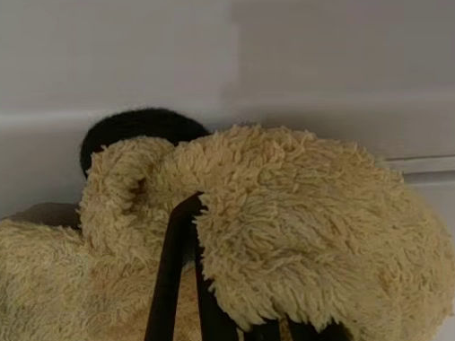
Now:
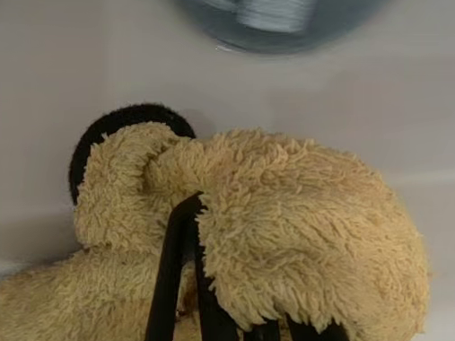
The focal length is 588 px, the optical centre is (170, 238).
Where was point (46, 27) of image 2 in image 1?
out of view
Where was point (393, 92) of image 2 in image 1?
out of view
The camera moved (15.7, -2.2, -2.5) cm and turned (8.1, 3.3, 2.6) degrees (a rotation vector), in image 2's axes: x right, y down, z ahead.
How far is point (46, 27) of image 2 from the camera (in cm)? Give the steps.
Same point in image 1: out of view, so can't triangulate
Depth by eye ≈ 19.5 cm
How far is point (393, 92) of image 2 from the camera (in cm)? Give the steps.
Same point in image 1: out of view, so can't triangulate
Depth by eye ≈ 18.3 cm
